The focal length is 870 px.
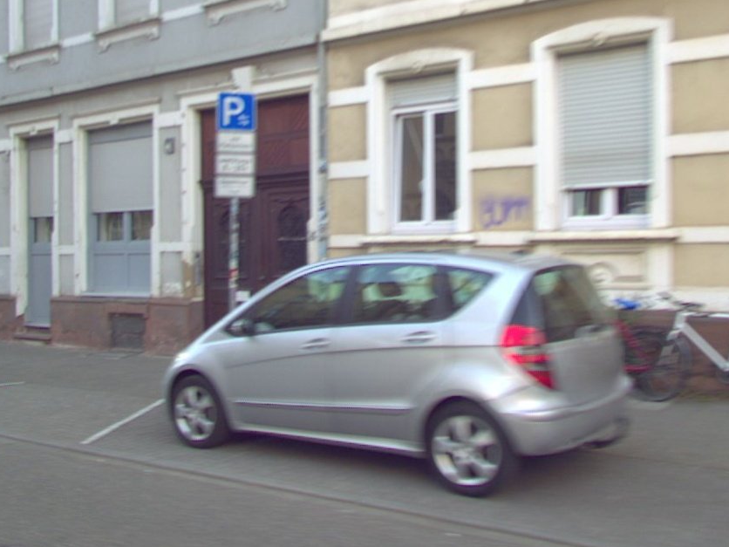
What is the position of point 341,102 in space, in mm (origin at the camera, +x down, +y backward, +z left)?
(-2242, -11650, 316)

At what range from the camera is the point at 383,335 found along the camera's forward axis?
605cm

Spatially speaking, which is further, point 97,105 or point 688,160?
point 97,105

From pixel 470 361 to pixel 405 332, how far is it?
53 cm

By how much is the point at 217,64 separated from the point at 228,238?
107 inches

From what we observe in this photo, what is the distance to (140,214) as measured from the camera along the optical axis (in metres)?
14.8

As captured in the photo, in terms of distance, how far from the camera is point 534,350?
5.55 m

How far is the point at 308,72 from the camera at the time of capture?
11.9m

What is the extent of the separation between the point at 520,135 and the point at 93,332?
26.5 feet

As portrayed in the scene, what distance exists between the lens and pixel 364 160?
1145cm

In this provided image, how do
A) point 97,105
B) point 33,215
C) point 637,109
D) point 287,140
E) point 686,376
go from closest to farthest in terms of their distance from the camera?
1. point 686,376
2. point 637,109
3. point 287,140
4. point 97,105
5. point 33,215

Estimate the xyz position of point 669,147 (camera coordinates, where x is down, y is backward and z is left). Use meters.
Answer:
(-1.31, -9.30, -3.22)

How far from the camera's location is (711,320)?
899cm

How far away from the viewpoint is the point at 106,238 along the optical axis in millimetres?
15265

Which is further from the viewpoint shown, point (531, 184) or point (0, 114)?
point (0, 114)

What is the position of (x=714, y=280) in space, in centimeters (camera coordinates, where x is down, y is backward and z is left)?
(6, -911, -359)

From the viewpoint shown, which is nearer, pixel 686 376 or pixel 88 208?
pixel 686 376

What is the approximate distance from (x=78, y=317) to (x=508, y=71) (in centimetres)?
855

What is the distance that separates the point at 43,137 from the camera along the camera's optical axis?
1576 centimetres

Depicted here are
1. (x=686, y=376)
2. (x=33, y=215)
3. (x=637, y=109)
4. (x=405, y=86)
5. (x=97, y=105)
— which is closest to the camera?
(x=686, y=376)

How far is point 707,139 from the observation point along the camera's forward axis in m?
9.10

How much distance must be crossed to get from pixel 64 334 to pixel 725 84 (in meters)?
11.1

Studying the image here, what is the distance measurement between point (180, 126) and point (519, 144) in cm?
568
